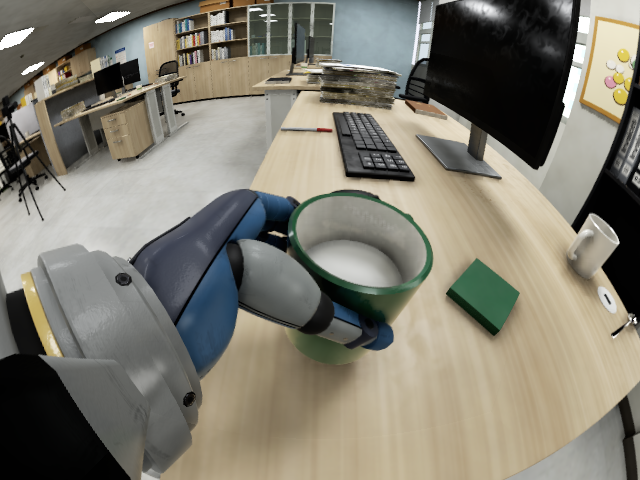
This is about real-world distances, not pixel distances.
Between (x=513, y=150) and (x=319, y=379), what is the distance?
18.72 inches

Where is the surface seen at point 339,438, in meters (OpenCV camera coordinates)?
(0.015, 0.152, 0.152)

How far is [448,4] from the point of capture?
426 mm

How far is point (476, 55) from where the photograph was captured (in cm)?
39.1

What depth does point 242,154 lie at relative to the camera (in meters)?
2.199

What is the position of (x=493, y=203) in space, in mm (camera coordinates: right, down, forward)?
(343, -72, 416)

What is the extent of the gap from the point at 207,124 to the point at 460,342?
12.071ft

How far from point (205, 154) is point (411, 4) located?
491.2 cm

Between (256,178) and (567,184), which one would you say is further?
(567,184)

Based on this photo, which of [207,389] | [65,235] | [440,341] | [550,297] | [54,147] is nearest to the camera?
[207,389]

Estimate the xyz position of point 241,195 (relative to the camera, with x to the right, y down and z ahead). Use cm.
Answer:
(-3.5, -2.0, 10.7)

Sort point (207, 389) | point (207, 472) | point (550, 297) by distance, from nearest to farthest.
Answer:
point (207, 472)
point (207, 389)
point (550, 297)

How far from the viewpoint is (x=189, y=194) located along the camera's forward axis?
168.1cm

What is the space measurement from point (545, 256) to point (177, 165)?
2.556 meters

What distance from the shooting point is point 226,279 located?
2.74 inches

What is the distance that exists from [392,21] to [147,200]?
5233 millimetres

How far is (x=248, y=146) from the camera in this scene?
2.348 metres

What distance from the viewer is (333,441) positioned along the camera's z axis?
0.150m

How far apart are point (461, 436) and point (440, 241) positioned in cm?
24.8

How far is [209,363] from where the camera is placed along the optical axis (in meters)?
0.060

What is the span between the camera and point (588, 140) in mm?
781

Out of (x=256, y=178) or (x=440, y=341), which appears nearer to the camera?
(x=440, y=341)
